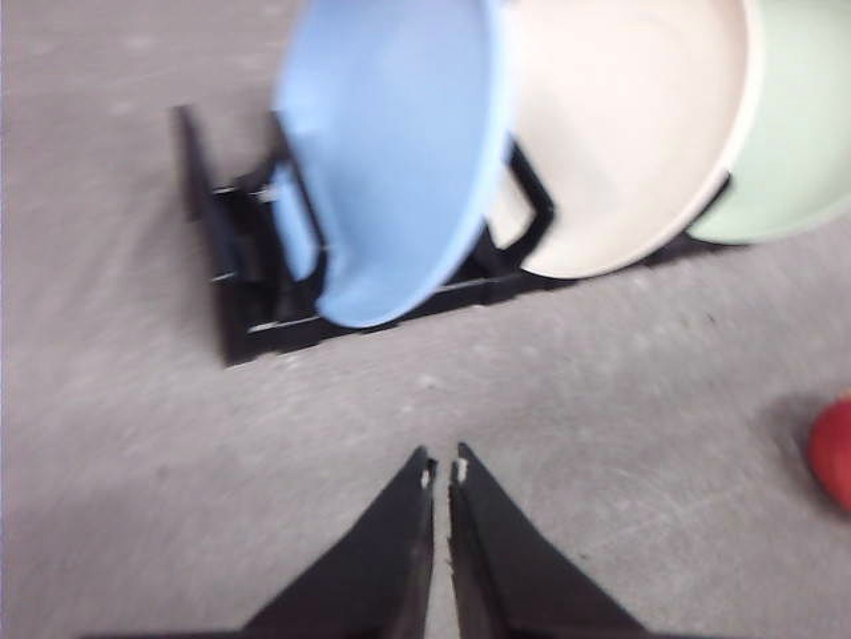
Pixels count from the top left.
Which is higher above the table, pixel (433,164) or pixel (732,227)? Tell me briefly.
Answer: Pixel (433,164) is higher.
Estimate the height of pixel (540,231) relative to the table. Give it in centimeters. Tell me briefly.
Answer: It's 5.5 cm up.
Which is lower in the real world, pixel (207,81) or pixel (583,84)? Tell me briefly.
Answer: It's pixel (207,81).
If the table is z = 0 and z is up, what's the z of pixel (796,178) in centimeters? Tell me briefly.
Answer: Its height is 7.7 cm.
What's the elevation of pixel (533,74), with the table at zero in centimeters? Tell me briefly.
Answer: Its height is 8.5 cm.
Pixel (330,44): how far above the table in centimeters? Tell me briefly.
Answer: It's 9.8 cm up.
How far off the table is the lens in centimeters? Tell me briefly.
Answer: The camera is at 31.2 cm.
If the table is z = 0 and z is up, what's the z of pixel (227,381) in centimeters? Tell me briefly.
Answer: Its height is 0.0 cm.
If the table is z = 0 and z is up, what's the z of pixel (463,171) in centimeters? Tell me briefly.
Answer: It's 13.4 cm up.
